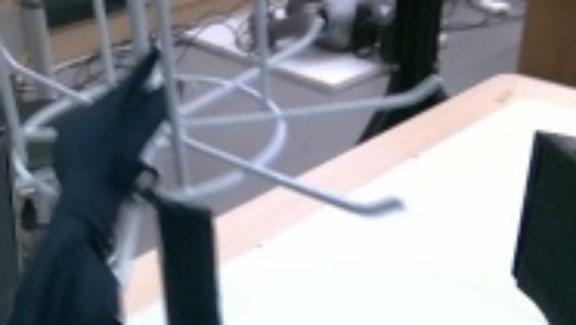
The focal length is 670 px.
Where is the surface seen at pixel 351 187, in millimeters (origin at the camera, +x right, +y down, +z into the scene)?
(54, 22, 618)

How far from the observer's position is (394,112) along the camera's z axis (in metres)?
1.622

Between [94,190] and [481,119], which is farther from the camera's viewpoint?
[481,119]

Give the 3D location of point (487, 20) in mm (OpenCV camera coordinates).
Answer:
(859, -626, 3045)

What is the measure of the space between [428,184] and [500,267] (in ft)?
0.396

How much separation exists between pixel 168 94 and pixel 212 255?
52 millimetres

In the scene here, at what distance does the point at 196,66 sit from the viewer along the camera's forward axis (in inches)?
102.87

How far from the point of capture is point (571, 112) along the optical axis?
74.6 cm

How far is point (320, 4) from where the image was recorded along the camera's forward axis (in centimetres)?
253.8

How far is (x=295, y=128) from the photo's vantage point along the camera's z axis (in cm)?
219.4

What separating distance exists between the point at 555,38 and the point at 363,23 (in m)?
0.650

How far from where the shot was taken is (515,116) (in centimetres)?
73.5

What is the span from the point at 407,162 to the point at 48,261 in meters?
0.516

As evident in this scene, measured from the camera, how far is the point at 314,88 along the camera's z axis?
94.76 inches

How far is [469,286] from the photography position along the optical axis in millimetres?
492

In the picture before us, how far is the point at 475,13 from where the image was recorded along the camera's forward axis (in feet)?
10.298

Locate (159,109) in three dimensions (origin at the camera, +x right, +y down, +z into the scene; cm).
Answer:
(-3.9, -1.6, 20.1)

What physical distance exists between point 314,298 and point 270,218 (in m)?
0.111

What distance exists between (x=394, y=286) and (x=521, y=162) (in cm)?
22.5
